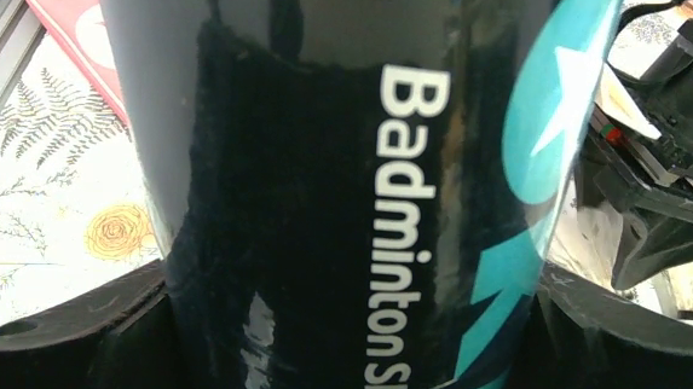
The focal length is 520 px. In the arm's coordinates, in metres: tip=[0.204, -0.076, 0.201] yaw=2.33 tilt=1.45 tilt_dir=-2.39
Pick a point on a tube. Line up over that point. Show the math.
Tube: at (335, 115)
Spot straight below the gripper: (339, 376)
Offset right in the image ≈ -0.008 m
Offset up in the image ≈ -0.031 m, after correcting for the viewing angle (in raw pixels, the point is above the landing spot)
Image right, in the arm's axes = (cos(yaw), sin(yaw)) = (cos(2.33), sin(2.33)) = (-0.688, 0.725)
Image up, in the arm's axes = (-sin(yaw), cos(yaw)) = (-0.725, -0.688)
Move = offset right * image right + offset up * image up = -0.008 * (-0.688, 0.725) + (-0.031) * (-0.725, -0.688) = (0.028, 0.016) m
New position = tip + move = (0.204, -0.076) + (0.028, 0.016) = (0.232, -0.060) m
Length of the move = sqrt(0.028^2 + 0.016^2) = 0.032 m
Lined up before moving (within 0.02 m)? 0.032 >= 0.02, so no
